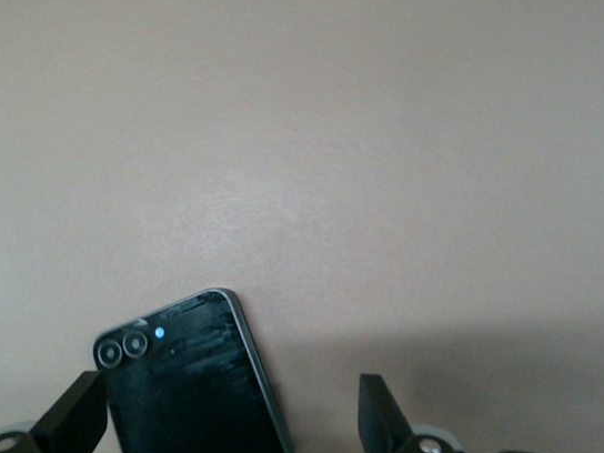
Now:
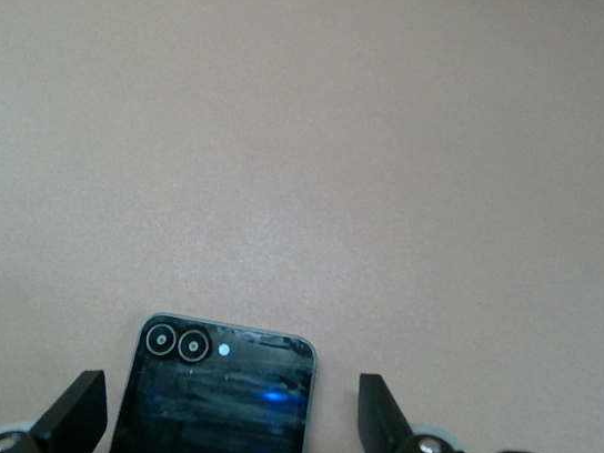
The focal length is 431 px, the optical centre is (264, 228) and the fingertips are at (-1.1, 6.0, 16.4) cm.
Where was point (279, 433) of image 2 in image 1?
[231, 367]
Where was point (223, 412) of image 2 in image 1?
[184, 376]
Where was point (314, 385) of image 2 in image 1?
[242, 321]
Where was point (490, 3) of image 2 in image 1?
out of view
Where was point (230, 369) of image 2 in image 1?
[171, 344]
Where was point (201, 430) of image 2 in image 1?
[175, 397]
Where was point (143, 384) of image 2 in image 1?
[117, 392]
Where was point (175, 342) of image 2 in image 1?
[121, 349]
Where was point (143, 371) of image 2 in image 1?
[112, 383]
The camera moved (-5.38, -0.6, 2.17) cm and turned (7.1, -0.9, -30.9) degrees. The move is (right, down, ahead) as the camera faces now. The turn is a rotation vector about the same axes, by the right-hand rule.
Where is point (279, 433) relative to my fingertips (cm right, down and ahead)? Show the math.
Match in image 1: (231, 367)
Lens distortion: small
Without the rotation = (231, 367) rotated by (-7.1, 0.9, 30.9) degrees = (152, 388)
Shift in x = 152 − 279 = -127 px
Pixels from centre = 152 − 264 = -112 px
Depth = (focal length × move right − pixels from centre × move ahead) ÷ shift = (431 × (-5.38) − (-112) × 2.17) ÷ (-127) = (-2318.78 − (-243.04)) ÷ (-127) = -2075.74 ÷ (-127) = 16.3 cm
Right of the camera = (x − centre x) × depth ÷ focal length = (279 − 264) × 16.3 ÷ 431 = 0.6 cm
Down from the camera = (y − centre y) × depth ÷ focal length = (433 − 228) × 16.3 ÷ 431 = 7.8 cm
From the fingertips = (right, down, depth) − fingertips = (0.6, 7.8, 16.3) − (-1.1, 6.0, 16.4) = (1.7, 1.8, -0.1) cm
Would the fingertips close on that exact spot? no
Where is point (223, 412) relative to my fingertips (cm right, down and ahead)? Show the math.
Match in image 1: (184, 376)
Lens distortion: small
Without the rotation = (184, 376) rotated by (-7.1, 0.9, 30.9) degrees = (106, 371)
Shift in x = 106 − 223 = -117 px
Pixels from centre = 106 − 264 = -158 px
Depth = (focal length × move right − pixels from centre × move ahead) ÷ shift = (431 × (-5.38) − (-158) × 2.17) ÷ (-117) = (-2318.78 − (-342.86)) ÷ (-117) = -1975.92 ÷ (-117) = 16.9 cm
Right of the camera = (x − centre x) × depth ÷ focal length = (223 − 264) × 16.9 ÷ 431 = -1.6 cm
Down from the camera = (y − centre y) × depth ÷ focal length = (412 − 228) × 16.9 ÷ 431 = 7.2 cm
From the fingertips = (right, down, depth) − fingertips = (-1.6, 7.2, 16.9) − (-1.1, 6.0, 16.4) = (-0.5, 1.2, 0.5) cm
Would the fingertips close on that exact spot? maybe
